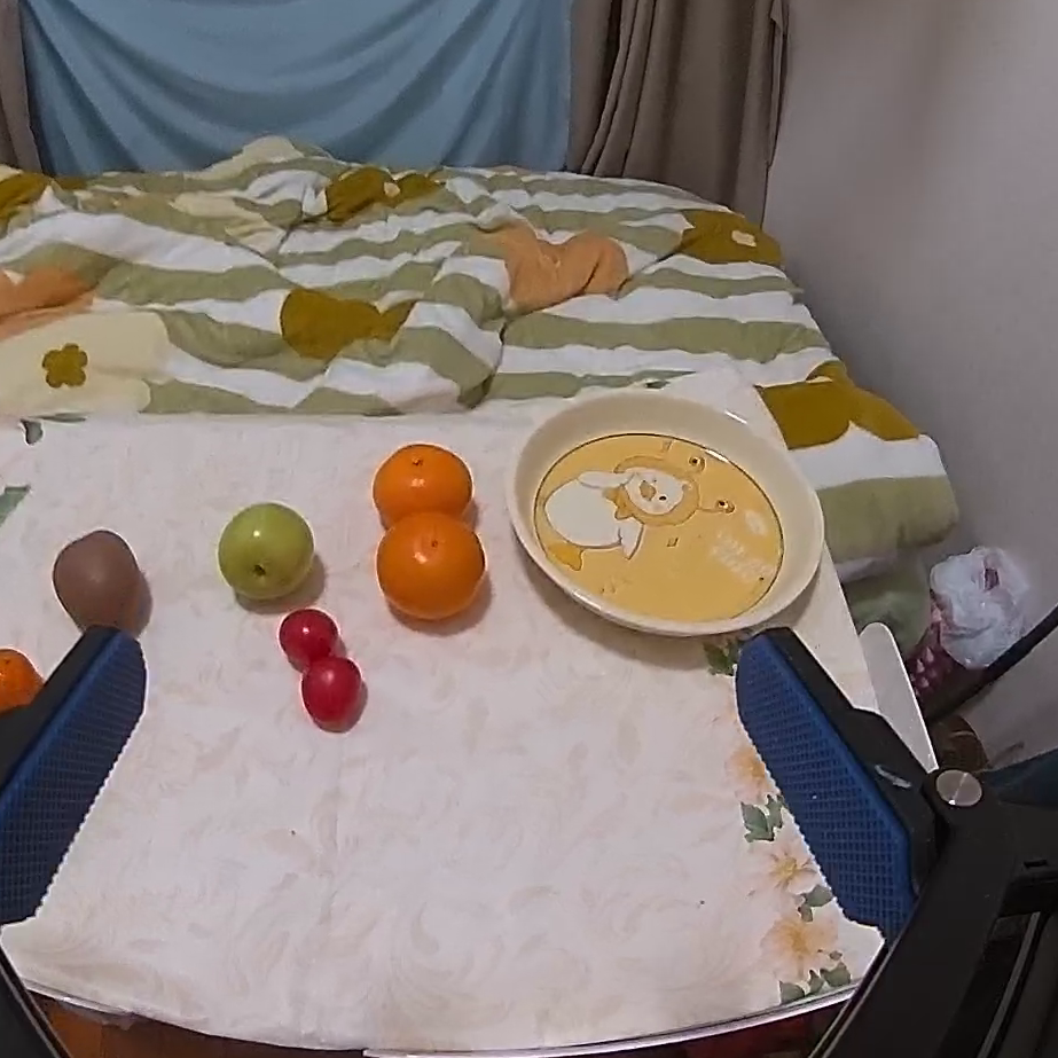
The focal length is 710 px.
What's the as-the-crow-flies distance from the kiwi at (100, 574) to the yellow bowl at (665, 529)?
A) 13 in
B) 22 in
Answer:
A) 13 in
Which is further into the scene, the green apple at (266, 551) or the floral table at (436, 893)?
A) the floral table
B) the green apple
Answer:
B) the green apple
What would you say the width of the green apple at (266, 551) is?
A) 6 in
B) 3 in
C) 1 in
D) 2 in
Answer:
D) 2 in
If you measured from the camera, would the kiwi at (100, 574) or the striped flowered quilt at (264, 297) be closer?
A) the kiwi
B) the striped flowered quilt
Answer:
A) the kiwi
